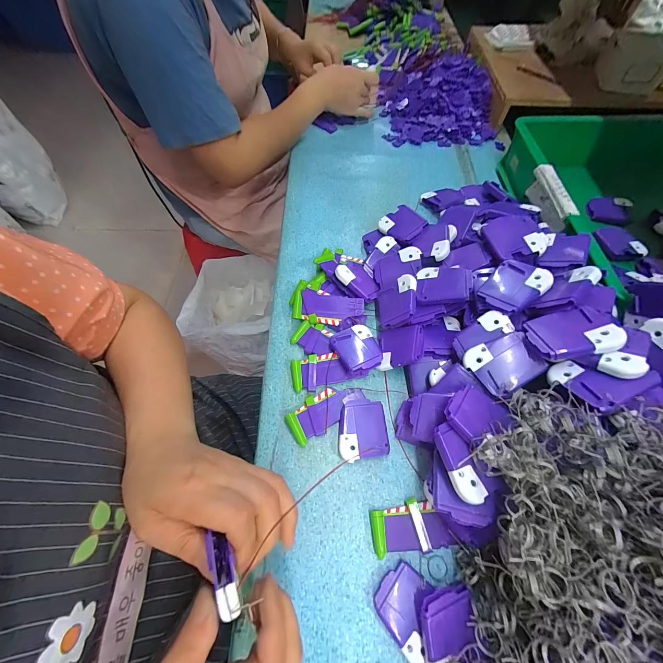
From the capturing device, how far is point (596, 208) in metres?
0.462

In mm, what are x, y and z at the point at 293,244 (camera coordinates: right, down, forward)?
(-59, -137, 455)

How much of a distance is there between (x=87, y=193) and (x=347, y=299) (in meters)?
1.907

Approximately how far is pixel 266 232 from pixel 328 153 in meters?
0.246

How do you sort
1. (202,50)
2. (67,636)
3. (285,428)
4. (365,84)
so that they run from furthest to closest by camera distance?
(365,84) → (202,50) → (285,428) → (67,636)

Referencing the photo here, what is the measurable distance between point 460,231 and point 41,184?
2.046 m

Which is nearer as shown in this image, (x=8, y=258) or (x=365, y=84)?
(x=8, y=258)

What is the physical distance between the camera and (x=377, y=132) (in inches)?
23.11

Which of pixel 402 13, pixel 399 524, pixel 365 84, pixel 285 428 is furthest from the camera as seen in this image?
pixel 402 13

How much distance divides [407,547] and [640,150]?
76.1cm

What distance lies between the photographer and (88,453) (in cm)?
20.7

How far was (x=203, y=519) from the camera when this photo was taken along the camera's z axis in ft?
0.597

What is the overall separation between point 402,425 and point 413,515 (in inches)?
3.27

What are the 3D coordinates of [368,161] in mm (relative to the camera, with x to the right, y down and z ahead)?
(69, -317, 541)

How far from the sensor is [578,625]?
0.172 m

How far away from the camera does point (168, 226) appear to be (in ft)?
5.248

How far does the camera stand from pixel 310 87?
1.745 ft

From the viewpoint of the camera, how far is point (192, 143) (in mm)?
480

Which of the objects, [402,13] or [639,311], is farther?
[402,13]

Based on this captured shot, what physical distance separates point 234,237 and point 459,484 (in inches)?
28.25

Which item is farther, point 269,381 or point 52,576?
point 269,381

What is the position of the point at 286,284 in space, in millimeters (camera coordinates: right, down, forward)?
(-65, -67, 418)

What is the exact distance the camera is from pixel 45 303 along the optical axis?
22.3 centimetres
